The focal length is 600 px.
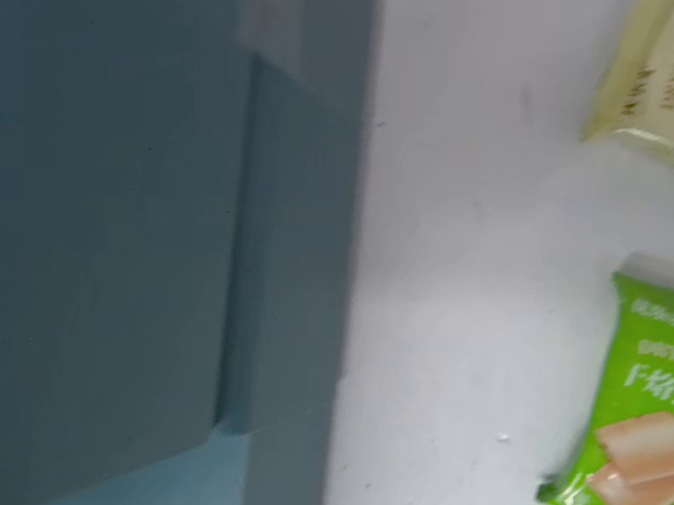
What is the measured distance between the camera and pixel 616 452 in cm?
18.3

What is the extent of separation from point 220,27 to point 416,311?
0.122m

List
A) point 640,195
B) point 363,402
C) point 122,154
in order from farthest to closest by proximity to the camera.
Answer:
point 363,402
point 640,195
point 122,154

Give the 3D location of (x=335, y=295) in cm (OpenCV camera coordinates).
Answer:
(0.0, 1.4, 21.2)

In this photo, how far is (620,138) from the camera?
0.635 ft

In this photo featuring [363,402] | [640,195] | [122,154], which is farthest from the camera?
[363,402]

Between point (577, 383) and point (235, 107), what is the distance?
13.8 cm

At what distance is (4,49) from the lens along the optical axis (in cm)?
8.7

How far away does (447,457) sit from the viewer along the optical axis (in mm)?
212

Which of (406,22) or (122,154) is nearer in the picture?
(122,154)

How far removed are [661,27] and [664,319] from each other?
0.280 feet

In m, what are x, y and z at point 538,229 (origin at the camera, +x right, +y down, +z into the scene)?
(0.069, -0.008, 0.207)

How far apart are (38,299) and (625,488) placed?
169 millimetres

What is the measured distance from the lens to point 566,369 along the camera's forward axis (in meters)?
0.201

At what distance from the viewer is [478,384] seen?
0.690 feet

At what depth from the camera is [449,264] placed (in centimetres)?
21.6

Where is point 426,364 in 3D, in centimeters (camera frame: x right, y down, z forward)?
(3.2, 3.7, 21.7)

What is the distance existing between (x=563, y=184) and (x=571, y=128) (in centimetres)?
1.8

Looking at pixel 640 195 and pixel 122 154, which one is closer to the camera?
pixel 122 154

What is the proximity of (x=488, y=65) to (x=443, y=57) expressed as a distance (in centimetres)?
1.7

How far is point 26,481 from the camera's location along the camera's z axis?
3.77 inches

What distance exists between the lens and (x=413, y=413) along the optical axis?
0.217 metres

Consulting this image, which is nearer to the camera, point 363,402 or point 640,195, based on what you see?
point 640,195
